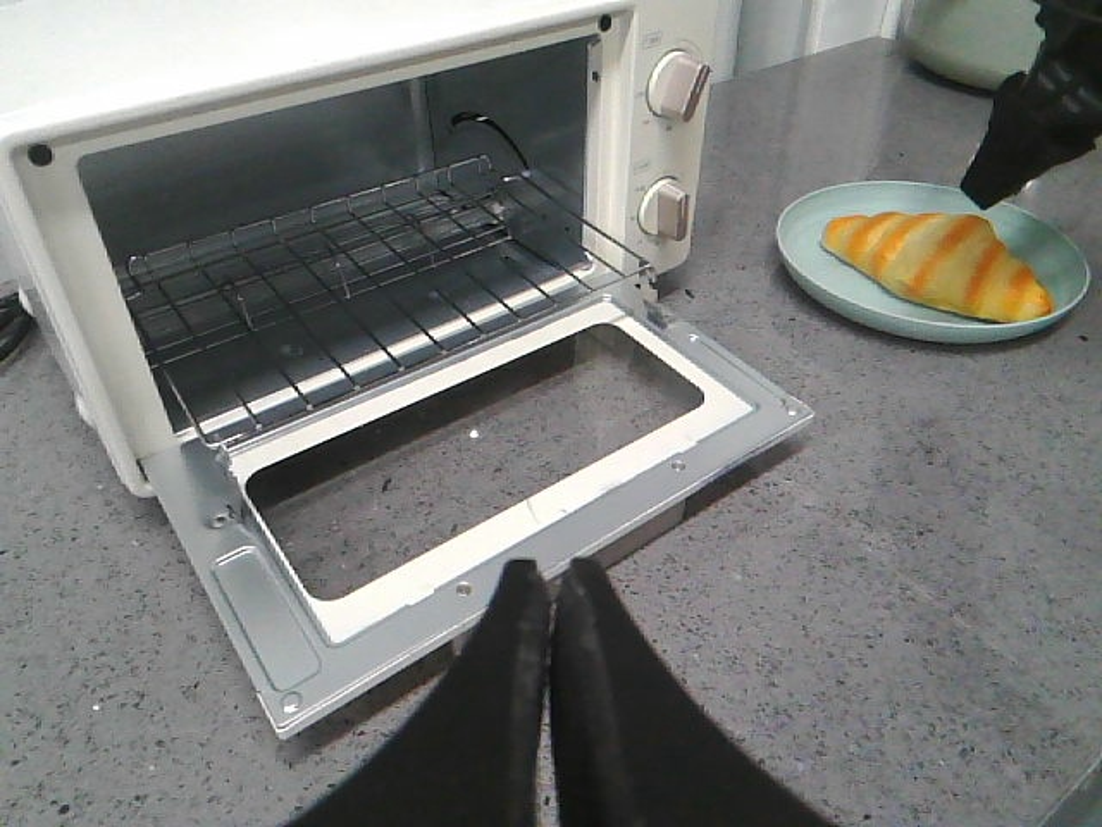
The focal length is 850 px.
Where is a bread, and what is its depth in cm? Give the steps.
Position in the image: (939, 259)
Edges: (929, 306), (952, 214)
Size in pixels = sqrt((952 - 929)**2 + (306 - 214)**2) = 95 px
Physical size ~ 6.5 cm
Distance = focal length * physical size / size in pixels = 850 * 6.5 / 95 = 58.2 cm
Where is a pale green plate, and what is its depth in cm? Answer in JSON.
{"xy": [832, 283], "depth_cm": 58.6}
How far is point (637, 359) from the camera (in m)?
0.486
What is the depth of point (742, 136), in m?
0.788
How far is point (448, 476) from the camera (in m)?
0.443
